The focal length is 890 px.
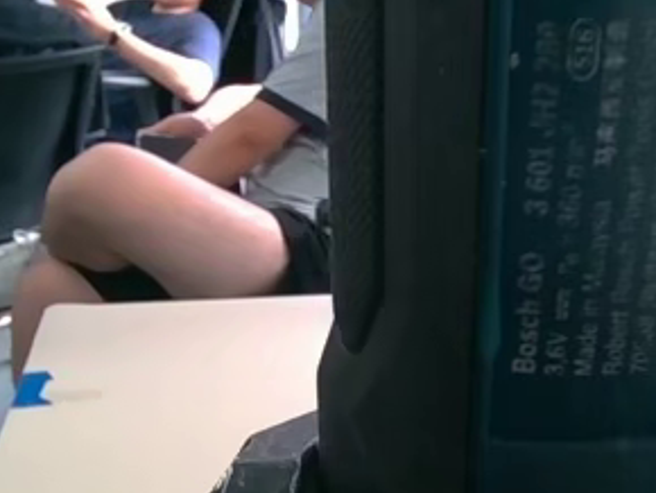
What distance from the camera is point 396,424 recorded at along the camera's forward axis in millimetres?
65

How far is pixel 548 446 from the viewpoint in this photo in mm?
60

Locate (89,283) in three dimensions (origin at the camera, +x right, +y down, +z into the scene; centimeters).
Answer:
(-33.0, 5.6, 131.7)

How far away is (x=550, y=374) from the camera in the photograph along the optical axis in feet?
0.194

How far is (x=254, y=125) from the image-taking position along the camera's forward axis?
1373 mm

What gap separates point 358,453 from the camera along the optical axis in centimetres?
6.9

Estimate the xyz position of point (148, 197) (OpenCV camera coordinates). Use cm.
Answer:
(-21.9, -5.8, 117.0)

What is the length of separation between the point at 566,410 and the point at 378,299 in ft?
0.051

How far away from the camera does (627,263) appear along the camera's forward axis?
0.057 metres

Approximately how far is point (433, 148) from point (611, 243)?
0.013 meters

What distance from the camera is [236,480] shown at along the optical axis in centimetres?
7.4

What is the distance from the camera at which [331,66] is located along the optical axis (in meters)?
0.066

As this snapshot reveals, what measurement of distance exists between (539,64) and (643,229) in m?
0.013

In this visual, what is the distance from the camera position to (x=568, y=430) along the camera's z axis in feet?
0.197

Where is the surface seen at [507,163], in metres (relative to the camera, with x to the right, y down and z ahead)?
(0.012, -0.005, 0.057)
